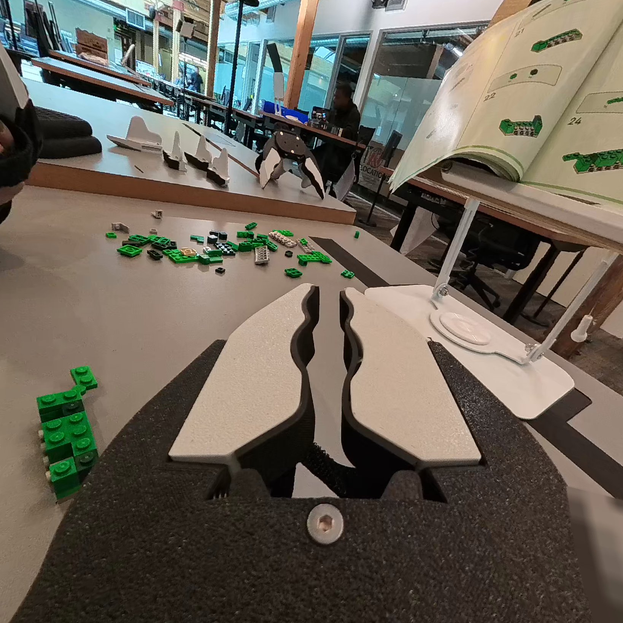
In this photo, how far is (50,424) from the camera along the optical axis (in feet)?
0.48

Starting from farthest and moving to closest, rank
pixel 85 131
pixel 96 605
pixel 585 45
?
pixel 85 131 > pixel 585 45 > pixel 96 605

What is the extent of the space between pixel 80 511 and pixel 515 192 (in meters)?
0.34

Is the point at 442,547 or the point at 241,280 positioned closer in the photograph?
the point at 442,547

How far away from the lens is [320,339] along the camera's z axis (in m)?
0.28

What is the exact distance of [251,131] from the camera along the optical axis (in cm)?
453.2

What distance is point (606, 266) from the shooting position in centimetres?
25.3

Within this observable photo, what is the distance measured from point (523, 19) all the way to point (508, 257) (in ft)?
7.15

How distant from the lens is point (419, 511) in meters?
0.05

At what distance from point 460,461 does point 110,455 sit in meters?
0.07

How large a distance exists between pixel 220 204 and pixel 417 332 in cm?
51.5

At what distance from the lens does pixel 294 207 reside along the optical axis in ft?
1.99

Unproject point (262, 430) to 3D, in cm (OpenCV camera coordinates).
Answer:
(-1.1, 2.6, 6.8)

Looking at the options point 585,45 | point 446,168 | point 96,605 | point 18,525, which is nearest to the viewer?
point 96,605

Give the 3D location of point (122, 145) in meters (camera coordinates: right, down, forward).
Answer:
(-0.358, -0.318, 0.608)

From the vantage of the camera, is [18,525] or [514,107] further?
[514,107]

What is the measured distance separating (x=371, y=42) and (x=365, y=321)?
6592 millimetres

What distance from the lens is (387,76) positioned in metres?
4.88

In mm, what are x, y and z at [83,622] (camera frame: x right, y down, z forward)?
(-29, 40, 41)

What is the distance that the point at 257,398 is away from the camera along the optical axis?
7.6cm

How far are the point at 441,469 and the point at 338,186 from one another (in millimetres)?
3624

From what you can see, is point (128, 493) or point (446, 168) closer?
point (128, 493)

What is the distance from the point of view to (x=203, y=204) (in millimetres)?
523
